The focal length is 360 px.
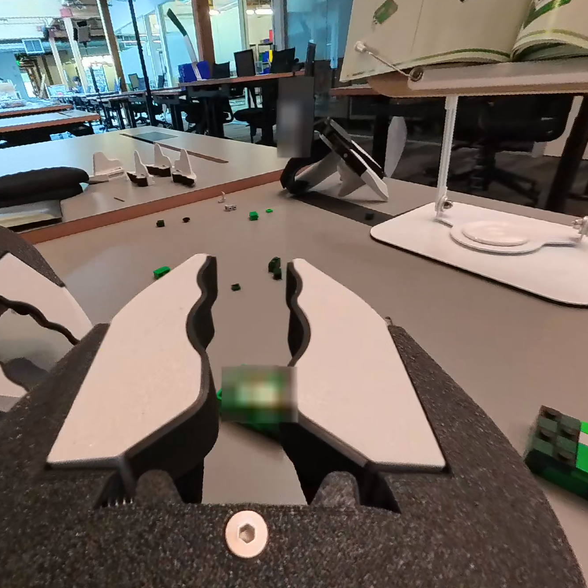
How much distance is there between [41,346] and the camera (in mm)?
277

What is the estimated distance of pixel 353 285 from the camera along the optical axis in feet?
1.15

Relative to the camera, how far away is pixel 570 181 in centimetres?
171.4

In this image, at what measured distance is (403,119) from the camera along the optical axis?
2.41m

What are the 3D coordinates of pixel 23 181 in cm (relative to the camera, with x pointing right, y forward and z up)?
(-46.3, 54.6, 19.1)

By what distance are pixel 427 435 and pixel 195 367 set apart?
4.9 centimetres

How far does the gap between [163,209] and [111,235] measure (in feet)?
0.36

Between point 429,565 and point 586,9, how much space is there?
1.127ft

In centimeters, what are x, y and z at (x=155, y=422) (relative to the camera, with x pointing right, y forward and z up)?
(-2.7, 6.6, -2.5)

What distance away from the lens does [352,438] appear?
68mm

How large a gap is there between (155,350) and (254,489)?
0.14 m

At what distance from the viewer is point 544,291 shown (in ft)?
1.08

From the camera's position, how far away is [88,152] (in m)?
1.02

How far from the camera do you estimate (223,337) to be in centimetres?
28.7

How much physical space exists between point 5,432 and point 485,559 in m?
0.08

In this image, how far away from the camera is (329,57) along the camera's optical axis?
4.97m

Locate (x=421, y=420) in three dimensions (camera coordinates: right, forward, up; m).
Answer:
(0.024, 0.074, -0.025)
